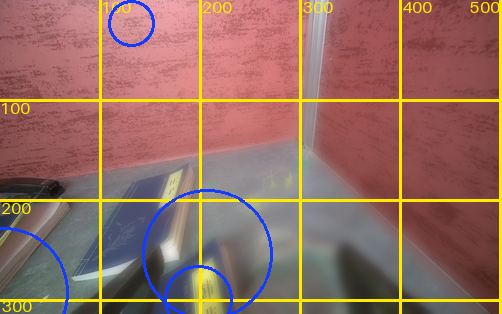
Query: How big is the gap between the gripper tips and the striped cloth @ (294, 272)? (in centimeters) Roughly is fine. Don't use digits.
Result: fifteen centimetres
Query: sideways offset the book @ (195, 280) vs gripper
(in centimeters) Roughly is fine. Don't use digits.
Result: six centimetres to the left
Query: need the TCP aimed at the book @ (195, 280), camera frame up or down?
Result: down
